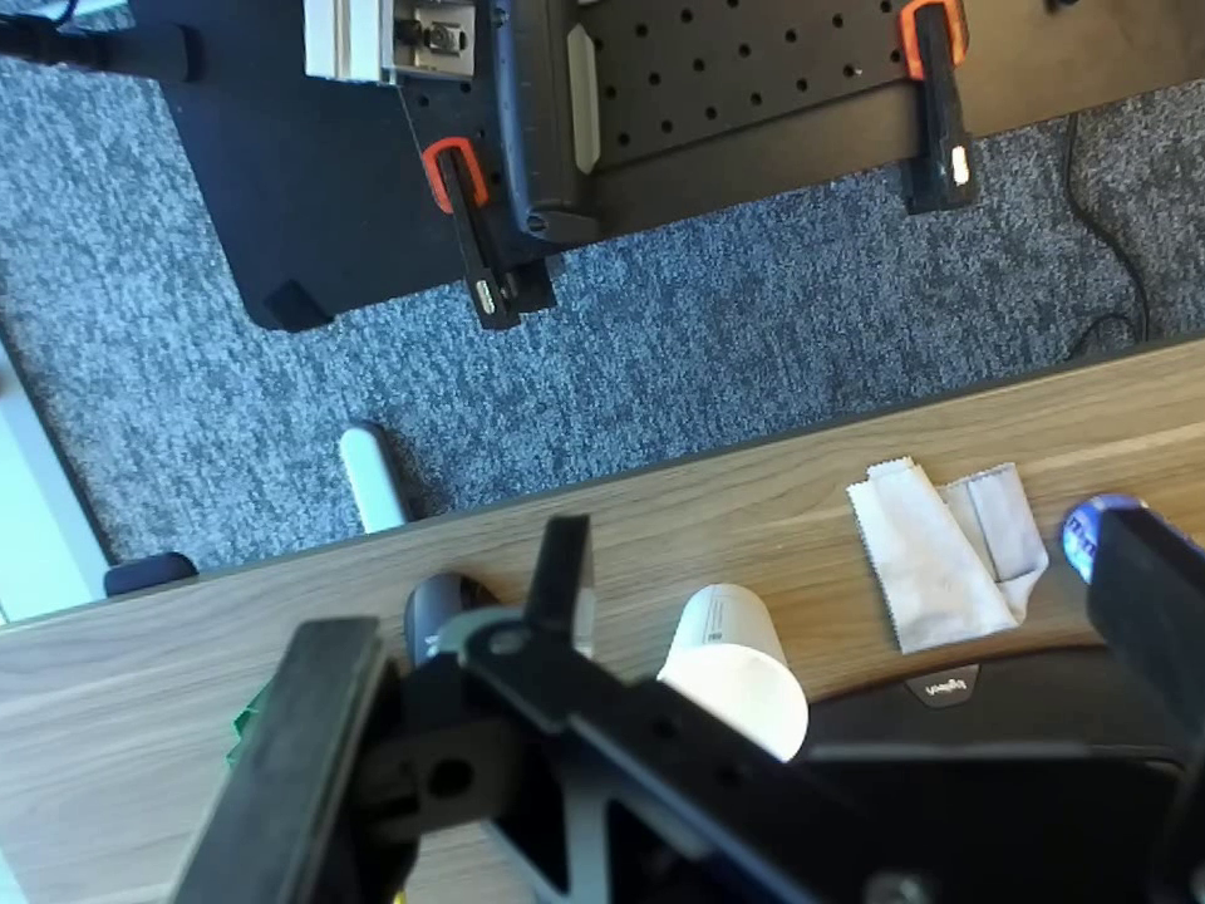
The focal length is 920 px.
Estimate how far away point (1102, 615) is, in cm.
16.0
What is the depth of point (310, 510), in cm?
139.0
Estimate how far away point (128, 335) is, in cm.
133.7
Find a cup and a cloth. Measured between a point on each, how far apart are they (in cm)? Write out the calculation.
Cup: pixel (723, 669), depth: about 49.8 cm
Cloth: pixel (958, 554), depth: about 56.9 cm
Offset across the image: about 15.8 cm
Depth offset = 56.9 - 49.8 = 7.1 cm
Total distance = sqrt(offset across the image^2 + depth offset^2) = sqrt(15.8^2 + 7.1^2) = 17.3 cm
